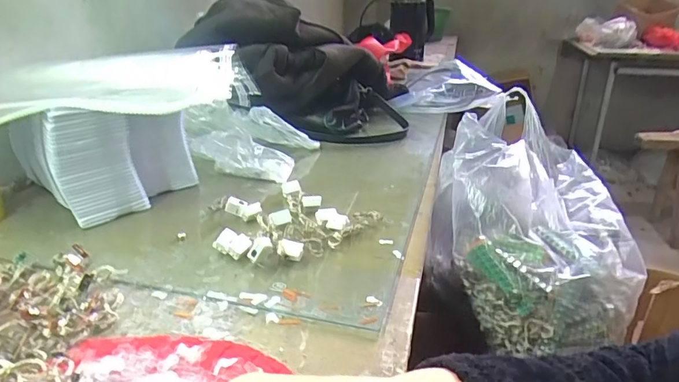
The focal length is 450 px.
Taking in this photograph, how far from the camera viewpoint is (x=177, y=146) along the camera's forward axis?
684 millimetres

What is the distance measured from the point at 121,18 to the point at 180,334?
2.780ft

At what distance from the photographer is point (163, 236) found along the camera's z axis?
0.582 metres

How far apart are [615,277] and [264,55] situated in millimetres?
695

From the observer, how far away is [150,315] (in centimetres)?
44.4

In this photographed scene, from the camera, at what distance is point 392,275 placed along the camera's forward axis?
1.646ft

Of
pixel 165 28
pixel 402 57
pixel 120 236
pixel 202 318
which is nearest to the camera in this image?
pixel 202 318

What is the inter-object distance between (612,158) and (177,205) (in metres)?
2.296

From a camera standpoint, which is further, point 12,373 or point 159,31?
point 159,31

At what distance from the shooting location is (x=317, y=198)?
629 mm

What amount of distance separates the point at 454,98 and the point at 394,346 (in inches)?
30.69

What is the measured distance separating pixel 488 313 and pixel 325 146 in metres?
0.434

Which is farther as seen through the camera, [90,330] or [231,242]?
[231,242]

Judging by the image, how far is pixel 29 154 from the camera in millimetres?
696

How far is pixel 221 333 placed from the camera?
42.0 cm

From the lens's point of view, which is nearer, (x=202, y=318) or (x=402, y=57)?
(x=202, y=318)

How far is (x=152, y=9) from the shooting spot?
46.11 inches

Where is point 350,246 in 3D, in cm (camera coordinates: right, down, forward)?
(1.4, 6.7, 55.2)

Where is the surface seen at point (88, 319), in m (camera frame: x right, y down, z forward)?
(-0.229, 0.117, 0.414)

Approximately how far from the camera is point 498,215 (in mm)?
620

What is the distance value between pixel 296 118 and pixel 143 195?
0.428 metres

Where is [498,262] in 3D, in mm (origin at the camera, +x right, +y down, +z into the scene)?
(213, 96, 608)

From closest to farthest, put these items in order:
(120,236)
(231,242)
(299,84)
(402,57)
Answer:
(231,242)
(120,236)
(299,84)
(402,57)
